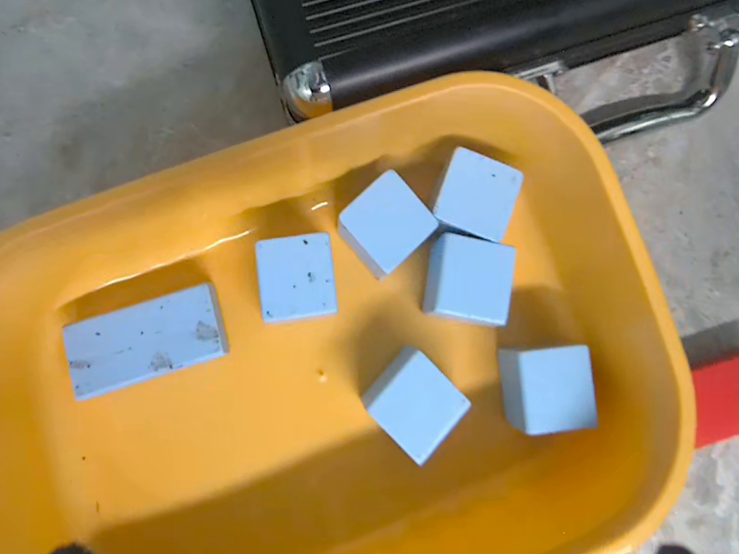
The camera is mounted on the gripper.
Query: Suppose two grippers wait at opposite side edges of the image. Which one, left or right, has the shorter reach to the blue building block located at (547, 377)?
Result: right
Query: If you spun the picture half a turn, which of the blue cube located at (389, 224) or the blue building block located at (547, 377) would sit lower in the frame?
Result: the blue cube
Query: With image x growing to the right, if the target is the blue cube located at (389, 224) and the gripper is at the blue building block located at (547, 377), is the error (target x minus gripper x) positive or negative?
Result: negative
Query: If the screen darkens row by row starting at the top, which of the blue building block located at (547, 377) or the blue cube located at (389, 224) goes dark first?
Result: the blue cube
